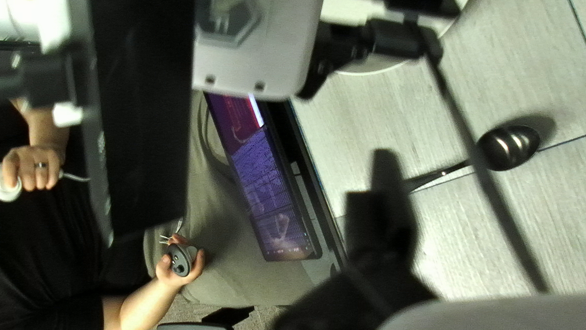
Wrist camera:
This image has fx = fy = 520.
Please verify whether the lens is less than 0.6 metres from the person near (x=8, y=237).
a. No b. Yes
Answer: a. No
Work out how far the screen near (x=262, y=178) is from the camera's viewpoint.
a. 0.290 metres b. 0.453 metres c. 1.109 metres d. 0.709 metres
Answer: d. 0.709 metres
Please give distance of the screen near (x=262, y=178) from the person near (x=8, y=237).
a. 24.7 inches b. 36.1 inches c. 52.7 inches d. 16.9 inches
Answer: a. 24.7 inches
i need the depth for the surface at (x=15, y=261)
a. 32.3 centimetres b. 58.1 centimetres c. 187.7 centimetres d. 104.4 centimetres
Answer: d. 104.4 centimetres
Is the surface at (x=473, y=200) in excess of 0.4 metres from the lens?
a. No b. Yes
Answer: b. Yes
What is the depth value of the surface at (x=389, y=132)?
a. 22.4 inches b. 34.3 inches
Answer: a. 22.4 inches
